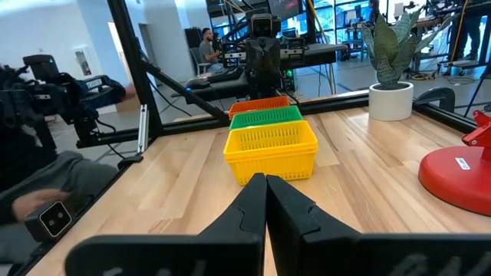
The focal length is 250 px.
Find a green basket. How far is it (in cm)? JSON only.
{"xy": [281, 114], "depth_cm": 56.2}
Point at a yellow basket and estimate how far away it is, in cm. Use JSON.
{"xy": [273, 149], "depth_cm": 39.0}
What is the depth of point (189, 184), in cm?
48.0
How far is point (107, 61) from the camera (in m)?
3.710
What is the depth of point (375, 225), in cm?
30.9
